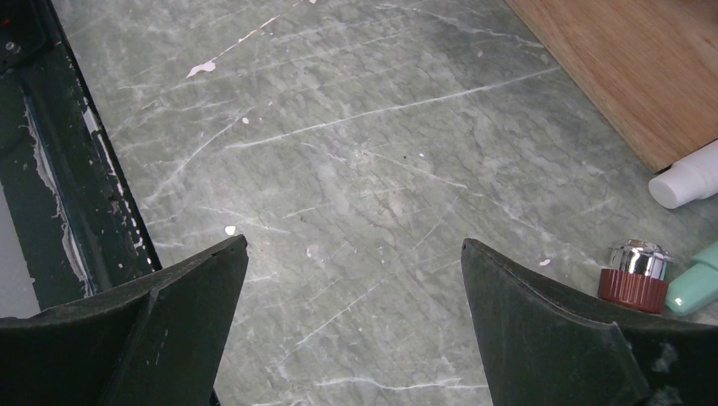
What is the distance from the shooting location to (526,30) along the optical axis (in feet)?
1.068

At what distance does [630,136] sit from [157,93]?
43.9 centimetres

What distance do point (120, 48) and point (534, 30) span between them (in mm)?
430

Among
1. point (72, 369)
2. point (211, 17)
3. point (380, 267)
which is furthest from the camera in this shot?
point (211, 17)

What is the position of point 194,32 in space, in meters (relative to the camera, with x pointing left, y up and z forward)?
(0.184, 0.181, 0.391)

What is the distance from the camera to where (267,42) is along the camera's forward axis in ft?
1.218

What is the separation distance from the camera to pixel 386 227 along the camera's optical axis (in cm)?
30.6

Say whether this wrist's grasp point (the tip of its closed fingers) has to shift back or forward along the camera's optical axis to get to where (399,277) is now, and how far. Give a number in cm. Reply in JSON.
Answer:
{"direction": "forward", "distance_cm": 14.6}

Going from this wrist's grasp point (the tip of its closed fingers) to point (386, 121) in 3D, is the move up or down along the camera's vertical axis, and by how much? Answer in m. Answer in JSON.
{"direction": "up", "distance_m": 0.090}

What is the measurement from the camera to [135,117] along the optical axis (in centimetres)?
37.8

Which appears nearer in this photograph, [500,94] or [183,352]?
[183,352]

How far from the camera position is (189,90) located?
0.375m

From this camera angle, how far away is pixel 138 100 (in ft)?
1.256

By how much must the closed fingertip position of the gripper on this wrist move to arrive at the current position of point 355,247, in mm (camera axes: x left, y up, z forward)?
(3, -20, 158)

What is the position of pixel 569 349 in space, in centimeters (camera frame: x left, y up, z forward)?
(-3.9, -2.8, 6.9)

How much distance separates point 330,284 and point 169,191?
0.601 ft

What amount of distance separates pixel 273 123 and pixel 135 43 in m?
0.204

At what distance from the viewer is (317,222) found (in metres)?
0.318

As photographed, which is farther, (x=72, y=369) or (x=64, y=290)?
(x=64, y=290)

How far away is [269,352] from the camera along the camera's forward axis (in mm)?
299

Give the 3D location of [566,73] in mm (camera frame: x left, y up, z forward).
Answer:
(-171, 109, 310)

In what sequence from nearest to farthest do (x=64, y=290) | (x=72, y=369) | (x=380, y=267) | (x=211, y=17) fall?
(x=72, y=369) → (x=380, y=267) → (x=64, y=290) → (x=211, y=17)

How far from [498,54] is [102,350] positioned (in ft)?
1.131

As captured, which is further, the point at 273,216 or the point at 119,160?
the point at 119,160

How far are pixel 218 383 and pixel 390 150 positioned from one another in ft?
0.797

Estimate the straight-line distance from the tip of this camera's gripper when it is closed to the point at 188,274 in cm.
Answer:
6.4

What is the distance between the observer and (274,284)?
312mm
